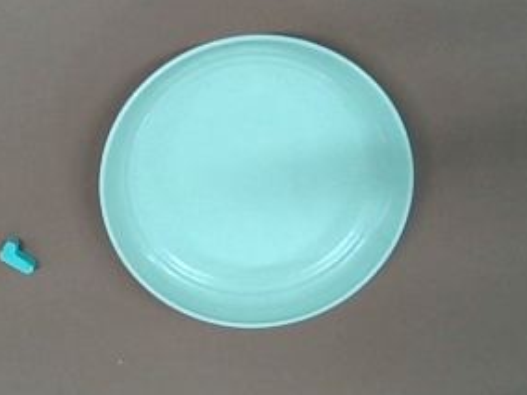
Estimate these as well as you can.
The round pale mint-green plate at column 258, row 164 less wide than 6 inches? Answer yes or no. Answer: no
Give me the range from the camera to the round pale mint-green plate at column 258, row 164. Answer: about 18.6 inches
